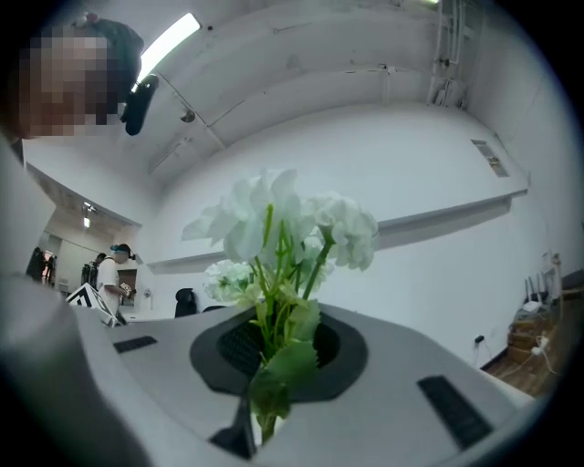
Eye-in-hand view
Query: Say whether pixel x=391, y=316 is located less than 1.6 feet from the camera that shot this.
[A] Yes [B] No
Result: [B]
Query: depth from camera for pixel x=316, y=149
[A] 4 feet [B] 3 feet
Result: [A]
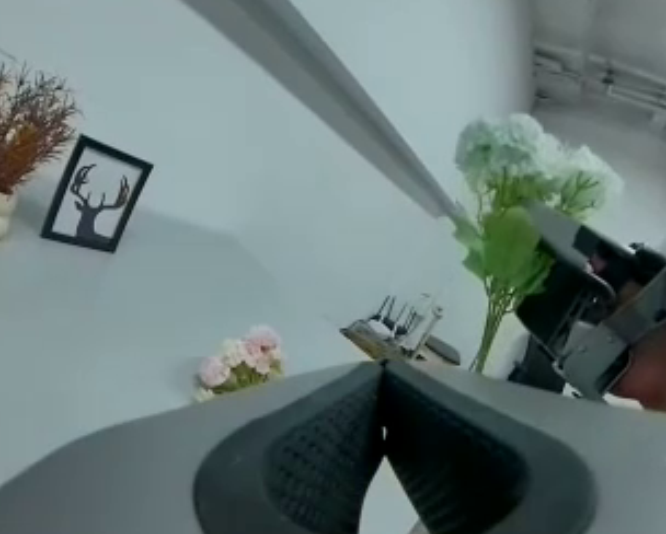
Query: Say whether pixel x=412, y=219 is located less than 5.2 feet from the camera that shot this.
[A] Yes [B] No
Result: [B]
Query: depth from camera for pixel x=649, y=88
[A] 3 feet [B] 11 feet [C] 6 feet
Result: [C]
